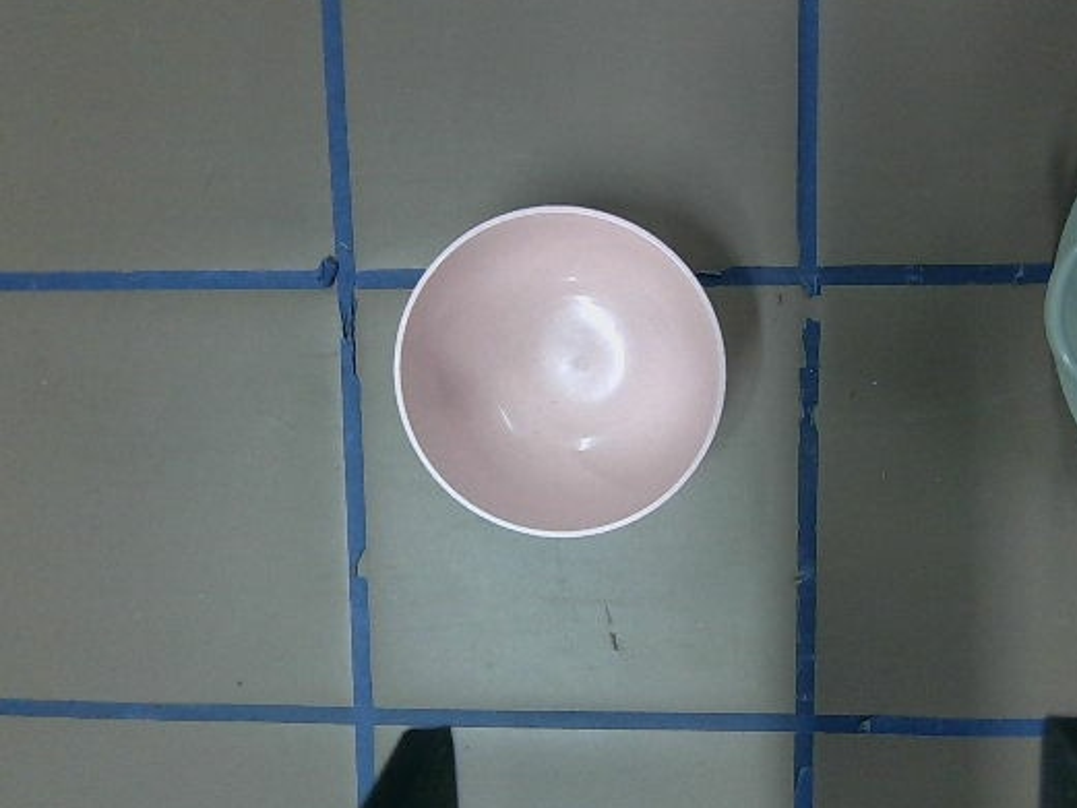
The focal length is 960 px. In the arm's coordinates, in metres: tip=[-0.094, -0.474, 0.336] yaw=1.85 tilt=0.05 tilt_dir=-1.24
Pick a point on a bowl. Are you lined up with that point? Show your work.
Bowl: pixel (561, 370)
Going straight down, the gripper lands at: (725, 444)
Error right in the picture ≈ -0.084 m
Error up in the picture ≈ 0.040 m
Picture right, in the arm's axes = (cos(yaw), sin(yaw)) = (cos(1.85), sin(1.85)) = (-0.276, 0.961)
Picture up, in the arm's axes = (-sin(yaw), cos(yaw)) = (-0.961, -0.276)
Move = error right × picture right + error up × picture up = -0.084 × (-0.276, 0.961) + 0.040 × (-0.961, -0.276) = (-0.015, -0.092) m
Target = tip + move = (-0.094, -0.474) + (-0.015, -0.092) = (-0.109, -0.566) m
Length of the move = √((-0.015)² + (-0.092)²) = 0.093 m
Lined up (within 0.02 m)? 0.093 ≥ 0.02, so no
